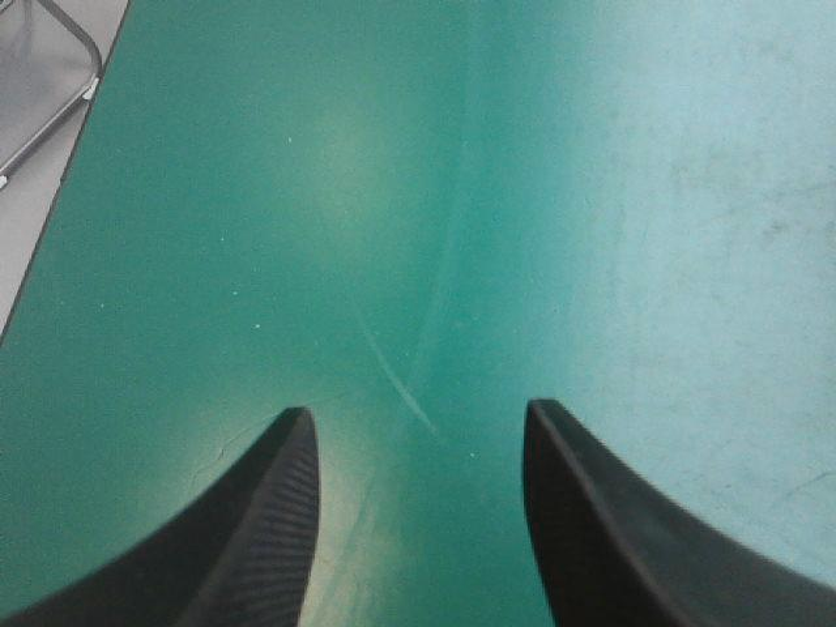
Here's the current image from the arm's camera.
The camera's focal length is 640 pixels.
How far am I from the pale scratch at (396, 380), measured at the fingertips?
A) 13.9 cm
B) 23.3 cm

A

